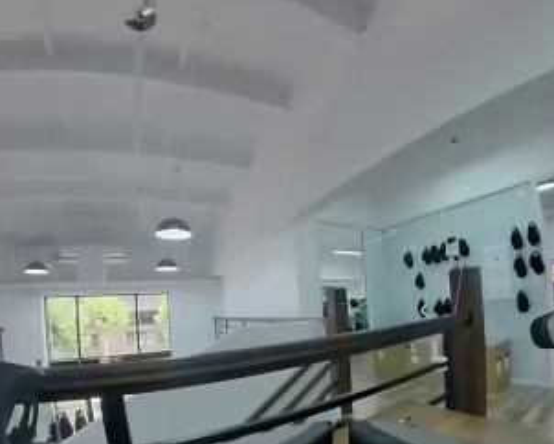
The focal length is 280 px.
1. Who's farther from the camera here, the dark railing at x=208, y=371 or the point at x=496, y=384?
The point at x=496, y=384
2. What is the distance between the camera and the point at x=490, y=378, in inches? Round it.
Approximately 77 in
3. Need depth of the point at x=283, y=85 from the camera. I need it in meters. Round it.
Approximately 3.43 m
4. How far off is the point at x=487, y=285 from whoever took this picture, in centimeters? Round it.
Approximately 266 cm
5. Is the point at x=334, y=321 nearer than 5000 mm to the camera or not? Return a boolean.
True
